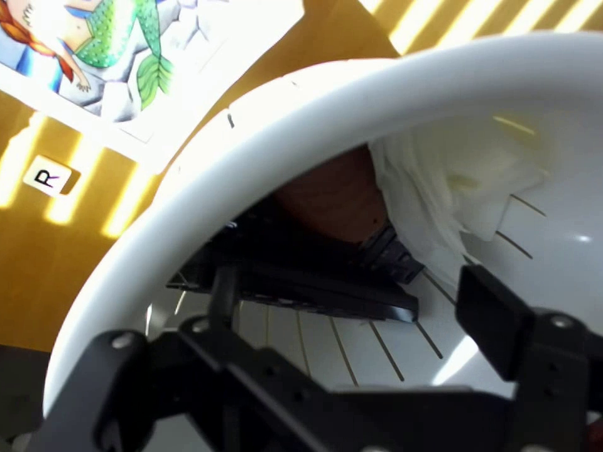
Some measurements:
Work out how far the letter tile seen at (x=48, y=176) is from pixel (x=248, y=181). Best guess: 188 millimetres.
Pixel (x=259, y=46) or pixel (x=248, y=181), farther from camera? pixel (x=259, y=46)
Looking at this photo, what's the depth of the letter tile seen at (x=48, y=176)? Roughly 240 millimetres.
